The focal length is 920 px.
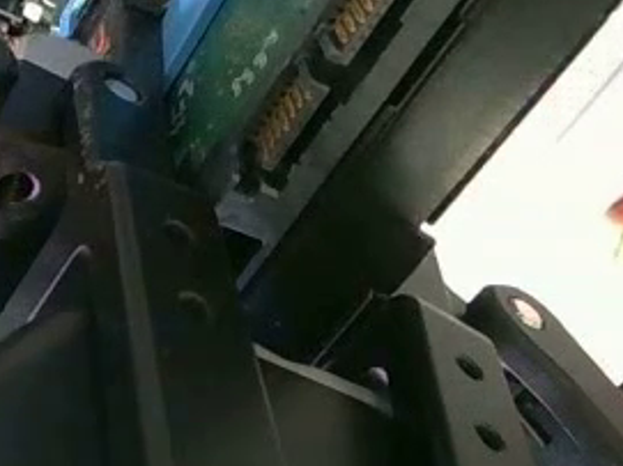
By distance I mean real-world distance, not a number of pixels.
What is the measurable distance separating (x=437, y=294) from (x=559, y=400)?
19mm

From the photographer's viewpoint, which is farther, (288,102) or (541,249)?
(541,249)

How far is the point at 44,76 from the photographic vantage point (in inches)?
4.48

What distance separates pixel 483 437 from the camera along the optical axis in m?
0.09

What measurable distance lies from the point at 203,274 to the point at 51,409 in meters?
0.02

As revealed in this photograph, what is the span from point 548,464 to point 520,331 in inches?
0.64

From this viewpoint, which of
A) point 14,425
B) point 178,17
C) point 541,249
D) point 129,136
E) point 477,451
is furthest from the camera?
point 541,249

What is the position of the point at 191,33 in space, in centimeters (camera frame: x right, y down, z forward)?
(-1.7, -2.9, 13.0)

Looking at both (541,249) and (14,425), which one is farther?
(541,249)

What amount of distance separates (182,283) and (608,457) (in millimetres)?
54

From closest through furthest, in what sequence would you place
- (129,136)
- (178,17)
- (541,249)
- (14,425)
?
(14,425), (129,136), (178,17), (541,249)

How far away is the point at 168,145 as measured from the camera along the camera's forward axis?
0.389 feet

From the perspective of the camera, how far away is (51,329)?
0.258 feet

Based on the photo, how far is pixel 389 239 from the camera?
0.11 metres

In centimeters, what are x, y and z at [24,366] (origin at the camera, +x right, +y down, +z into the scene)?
(-2.3, 1.1, 7.3)

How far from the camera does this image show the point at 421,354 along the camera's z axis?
0.10 metres

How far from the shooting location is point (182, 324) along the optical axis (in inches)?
3.10

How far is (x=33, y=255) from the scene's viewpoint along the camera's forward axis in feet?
0.34

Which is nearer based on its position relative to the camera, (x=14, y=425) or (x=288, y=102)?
(x=14, y=425)

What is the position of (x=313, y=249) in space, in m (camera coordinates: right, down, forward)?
(0.000, 0.002, 0.109)

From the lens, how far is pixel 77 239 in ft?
0.30

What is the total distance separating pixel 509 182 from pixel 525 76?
14.72 inches
